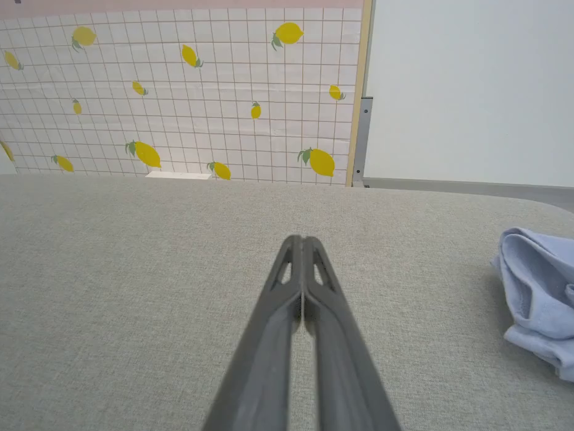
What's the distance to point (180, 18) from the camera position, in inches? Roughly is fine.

32 in

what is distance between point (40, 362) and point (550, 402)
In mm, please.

365 mm

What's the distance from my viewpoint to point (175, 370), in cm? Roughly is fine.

22 cm

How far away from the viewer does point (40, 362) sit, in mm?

223 mm

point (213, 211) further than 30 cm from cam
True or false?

true

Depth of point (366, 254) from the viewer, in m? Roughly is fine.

0.32 m

